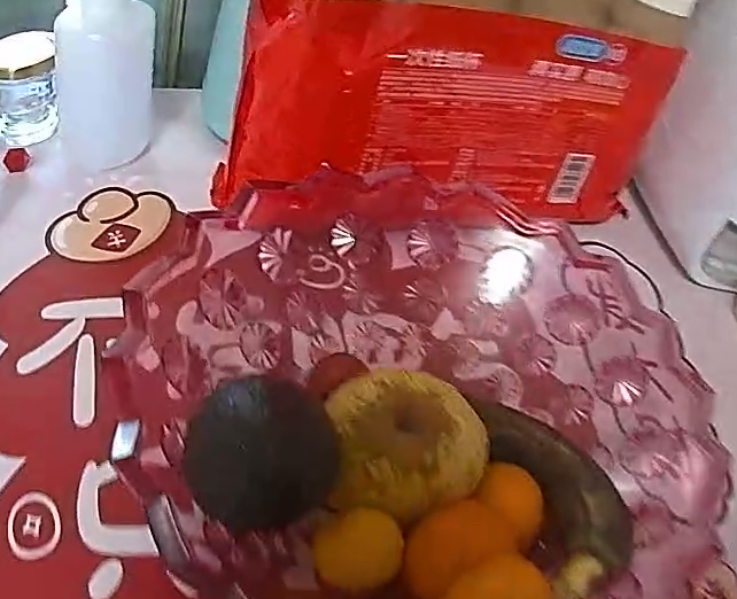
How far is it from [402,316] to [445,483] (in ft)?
0.450

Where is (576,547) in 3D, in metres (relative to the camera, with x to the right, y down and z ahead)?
(0.083, 0.096, 0.258)

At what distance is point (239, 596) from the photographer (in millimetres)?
205

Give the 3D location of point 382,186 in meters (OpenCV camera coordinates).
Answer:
(0.007, -0.061, 0.374)

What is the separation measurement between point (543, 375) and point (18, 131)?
1.226 ft

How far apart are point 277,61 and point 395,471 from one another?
217 mm

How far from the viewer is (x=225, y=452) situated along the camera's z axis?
0.741 feet

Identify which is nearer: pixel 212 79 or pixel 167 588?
pixel 167 588

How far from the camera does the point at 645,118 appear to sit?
44.2 centimetres

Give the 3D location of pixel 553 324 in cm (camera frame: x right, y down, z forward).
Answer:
(9.9, 1.1, 37.4)

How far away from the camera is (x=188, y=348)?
0.971 ft

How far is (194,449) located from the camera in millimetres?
230

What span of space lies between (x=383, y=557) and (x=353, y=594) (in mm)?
20

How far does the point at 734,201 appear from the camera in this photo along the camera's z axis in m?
0.430

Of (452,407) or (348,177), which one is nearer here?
(452,407)

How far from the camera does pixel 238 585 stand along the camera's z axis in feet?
0.690

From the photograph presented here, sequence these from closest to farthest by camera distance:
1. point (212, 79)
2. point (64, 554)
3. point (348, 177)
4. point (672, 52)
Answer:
point (64, 554)
point (348, 177)
point (672, 52)
point (212, 79)

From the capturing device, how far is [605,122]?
1.413ft

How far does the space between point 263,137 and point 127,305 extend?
141 millimetres

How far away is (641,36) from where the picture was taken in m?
0.399

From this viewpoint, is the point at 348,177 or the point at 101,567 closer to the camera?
the point at 101,567

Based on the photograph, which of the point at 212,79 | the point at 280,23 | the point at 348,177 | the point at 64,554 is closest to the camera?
the point at 64,554

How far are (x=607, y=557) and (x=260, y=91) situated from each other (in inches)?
11.12
